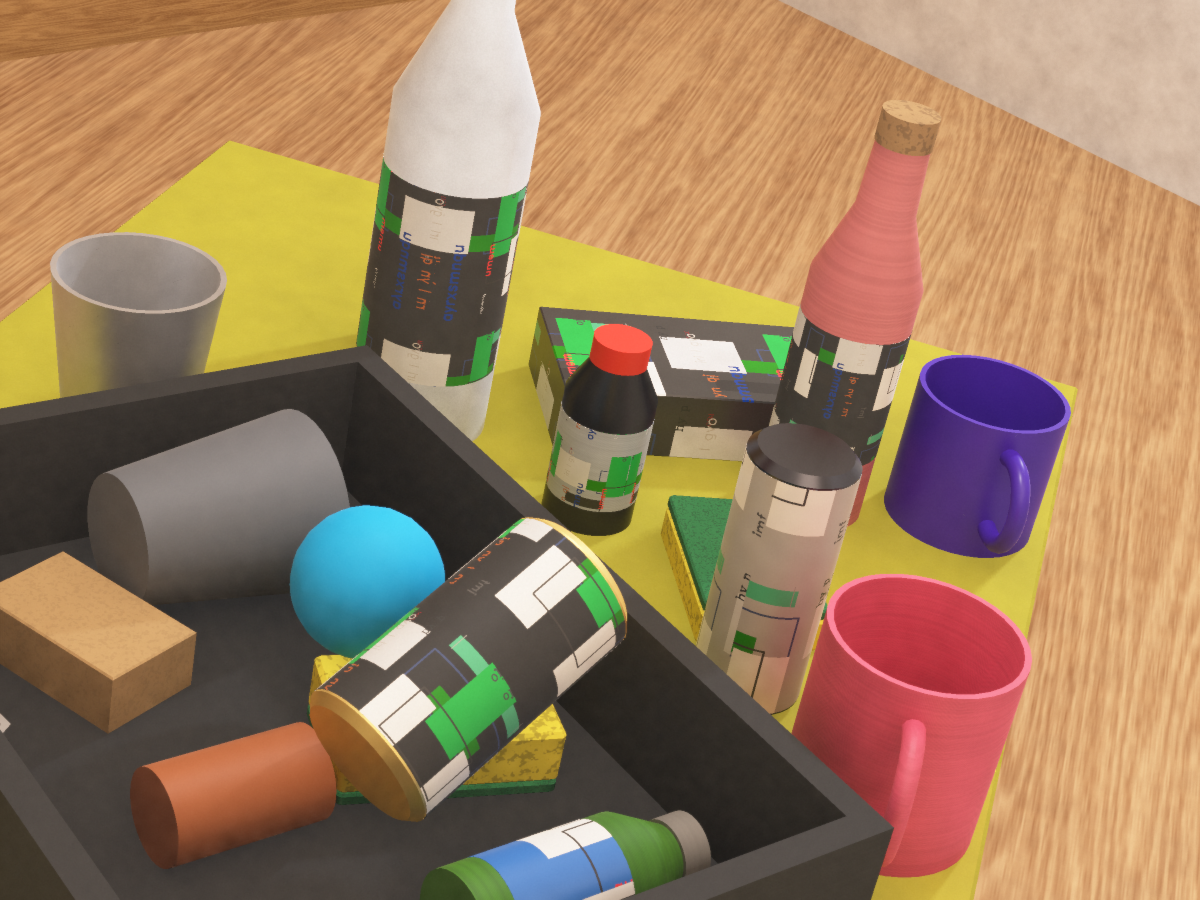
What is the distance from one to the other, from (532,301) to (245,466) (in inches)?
15.90

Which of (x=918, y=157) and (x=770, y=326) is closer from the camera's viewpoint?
(x=918, y=157)

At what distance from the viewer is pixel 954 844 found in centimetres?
96.4

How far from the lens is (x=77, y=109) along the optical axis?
341.9cm

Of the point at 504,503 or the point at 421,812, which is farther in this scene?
the point at 504,503

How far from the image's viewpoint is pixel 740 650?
40.11 inches

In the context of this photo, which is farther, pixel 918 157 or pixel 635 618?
pixel 918 157

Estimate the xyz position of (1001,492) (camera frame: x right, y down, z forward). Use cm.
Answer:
(21.3, 2.3, 118.2)

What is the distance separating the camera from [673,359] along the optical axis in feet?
4.098

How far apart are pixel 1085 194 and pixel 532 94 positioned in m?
2.916

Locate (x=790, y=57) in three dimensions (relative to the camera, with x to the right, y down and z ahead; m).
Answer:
(0.361, -0.744, 4.215)

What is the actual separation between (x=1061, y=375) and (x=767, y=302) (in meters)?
1.911

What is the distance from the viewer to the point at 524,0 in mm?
4216

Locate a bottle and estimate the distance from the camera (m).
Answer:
(863, 297), 1.126 m

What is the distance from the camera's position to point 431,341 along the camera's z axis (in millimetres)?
1158

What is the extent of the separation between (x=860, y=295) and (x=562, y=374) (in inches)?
7.01

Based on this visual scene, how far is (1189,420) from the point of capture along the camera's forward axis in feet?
10.504

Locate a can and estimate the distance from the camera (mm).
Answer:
(469, 668), 863 mm

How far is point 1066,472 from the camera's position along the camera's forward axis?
2.998 meters
